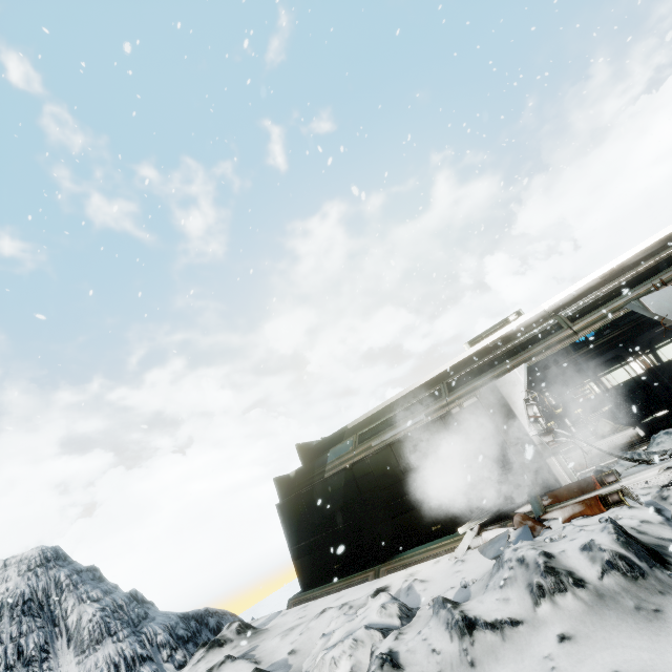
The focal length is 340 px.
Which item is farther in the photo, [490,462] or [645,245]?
[645,245]

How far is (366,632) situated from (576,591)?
304 centimetres

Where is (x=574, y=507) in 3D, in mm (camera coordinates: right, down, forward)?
(4352, 3127, 6121)

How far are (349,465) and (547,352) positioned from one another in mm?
6484

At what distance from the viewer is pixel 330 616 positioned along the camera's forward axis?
726 cm

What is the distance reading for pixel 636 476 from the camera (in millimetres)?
6320

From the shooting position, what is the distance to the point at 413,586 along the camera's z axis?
6926 mm

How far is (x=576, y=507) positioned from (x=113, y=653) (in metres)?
11.7

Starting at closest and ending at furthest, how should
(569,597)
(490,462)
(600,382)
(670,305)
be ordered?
(569,597) < (670,305) < (490,462) < (600,382)

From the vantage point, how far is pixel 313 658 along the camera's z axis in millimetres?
5953

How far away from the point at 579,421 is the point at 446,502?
29.9 ft

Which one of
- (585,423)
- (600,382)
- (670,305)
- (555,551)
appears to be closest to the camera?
(555,551)

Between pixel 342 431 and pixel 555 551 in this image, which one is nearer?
pixel 555 551

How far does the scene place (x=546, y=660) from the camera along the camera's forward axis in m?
3.53

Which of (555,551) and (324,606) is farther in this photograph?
(324,606)

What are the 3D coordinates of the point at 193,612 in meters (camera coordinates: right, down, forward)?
(-4.83, 9.40, 11.41)

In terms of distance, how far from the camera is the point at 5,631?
28.7 feet

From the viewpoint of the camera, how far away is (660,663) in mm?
3096

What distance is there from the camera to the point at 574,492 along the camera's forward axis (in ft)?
22.3

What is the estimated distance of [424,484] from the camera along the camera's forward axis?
917 cm

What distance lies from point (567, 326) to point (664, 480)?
3728 millimetres

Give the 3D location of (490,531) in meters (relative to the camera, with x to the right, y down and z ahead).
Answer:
(3.31, 4.18, 7.18)

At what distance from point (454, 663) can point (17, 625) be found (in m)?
11.6
